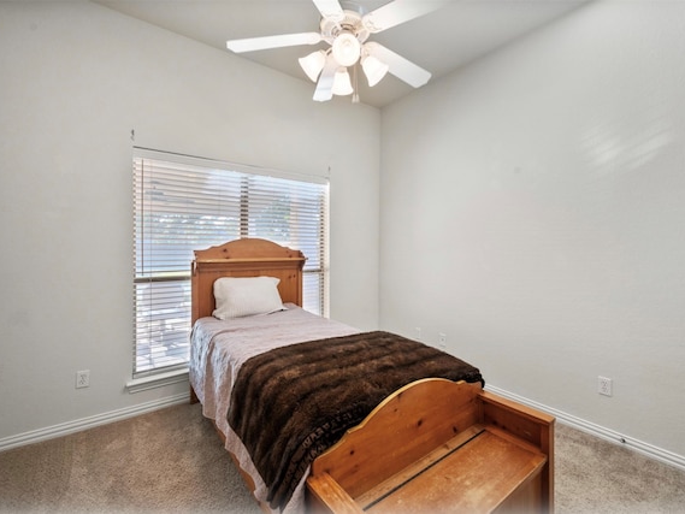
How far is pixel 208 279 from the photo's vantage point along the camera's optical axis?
2.61 meters

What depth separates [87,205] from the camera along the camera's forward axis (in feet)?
7.25

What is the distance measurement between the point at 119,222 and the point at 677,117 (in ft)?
11.6

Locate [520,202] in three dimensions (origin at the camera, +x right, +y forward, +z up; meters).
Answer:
(1.39, 2.48, 0.42)

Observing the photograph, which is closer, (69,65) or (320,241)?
(69,65)

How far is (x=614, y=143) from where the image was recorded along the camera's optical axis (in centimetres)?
199

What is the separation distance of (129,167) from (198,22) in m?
1.17

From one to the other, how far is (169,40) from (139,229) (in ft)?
4.77

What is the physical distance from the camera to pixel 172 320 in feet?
8.37

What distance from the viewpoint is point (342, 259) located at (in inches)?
138

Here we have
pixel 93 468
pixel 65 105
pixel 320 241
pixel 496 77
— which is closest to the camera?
pixel 93 468

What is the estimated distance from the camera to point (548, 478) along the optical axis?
129cm

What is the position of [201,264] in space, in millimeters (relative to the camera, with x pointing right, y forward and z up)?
(-1104, 2574, -56)

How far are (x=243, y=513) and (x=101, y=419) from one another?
4.63 feet

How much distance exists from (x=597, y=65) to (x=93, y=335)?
3.80m

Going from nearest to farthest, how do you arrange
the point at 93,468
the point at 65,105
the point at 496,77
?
the point at 93,468, the point at 65,105, the point at 496,77

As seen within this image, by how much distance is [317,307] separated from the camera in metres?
3.37

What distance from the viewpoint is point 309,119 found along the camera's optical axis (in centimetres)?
322

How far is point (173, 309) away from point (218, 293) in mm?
368

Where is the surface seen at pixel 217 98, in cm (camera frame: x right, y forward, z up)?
(-103, 271, 132)

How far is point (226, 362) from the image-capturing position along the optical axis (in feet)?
5.76

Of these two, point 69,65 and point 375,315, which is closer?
point 69,65

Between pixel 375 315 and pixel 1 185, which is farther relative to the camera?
pixel 375 315
